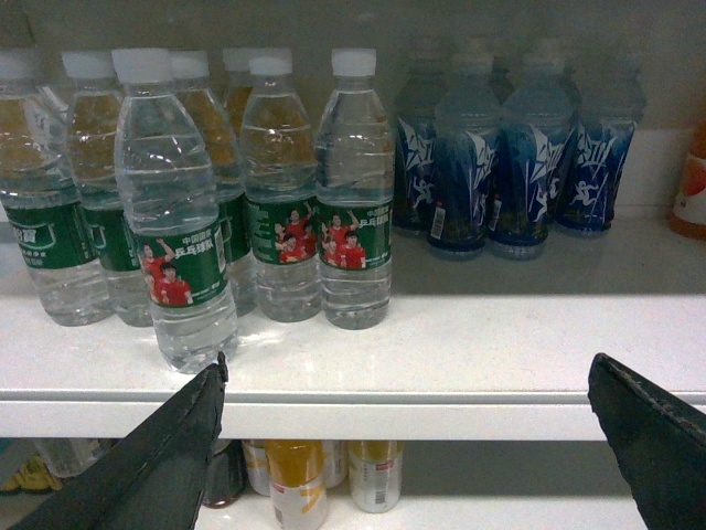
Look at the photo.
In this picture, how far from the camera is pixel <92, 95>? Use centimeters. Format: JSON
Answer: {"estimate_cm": 32.0}
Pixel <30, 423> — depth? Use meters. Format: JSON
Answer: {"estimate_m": 0.327}
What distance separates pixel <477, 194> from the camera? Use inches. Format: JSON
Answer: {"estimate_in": 18.7}
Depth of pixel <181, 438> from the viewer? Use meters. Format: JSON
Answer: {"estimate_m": 0.079}
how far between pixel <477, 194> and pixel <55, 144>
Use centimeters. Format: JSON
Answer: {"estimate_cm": 38.5}
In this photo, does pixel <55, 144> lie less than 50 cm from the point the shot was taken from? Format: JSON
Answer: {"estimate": true}
